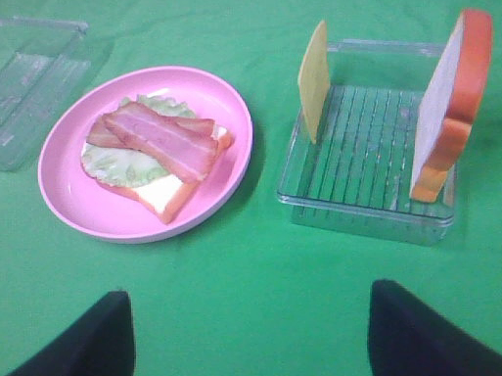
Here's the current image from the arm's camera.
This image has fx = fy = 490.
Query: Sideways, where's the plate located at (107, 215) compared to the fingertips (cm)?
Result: Left 11.8 centimeters
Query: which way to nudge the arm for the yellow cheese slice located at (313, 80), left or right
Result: Right
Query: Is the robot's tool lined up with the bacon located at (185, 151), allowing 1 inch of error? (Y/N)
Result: N
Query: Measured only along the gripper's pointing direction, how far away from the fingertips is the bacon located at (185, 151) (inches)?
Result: Around 12.9 inches
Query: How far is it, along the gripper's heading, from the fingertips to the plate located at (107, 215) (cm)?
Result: Around 31.3 centimeters
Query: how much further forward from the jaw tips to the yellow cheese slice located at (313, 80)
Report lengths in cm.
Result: Around 35.2 centimeters
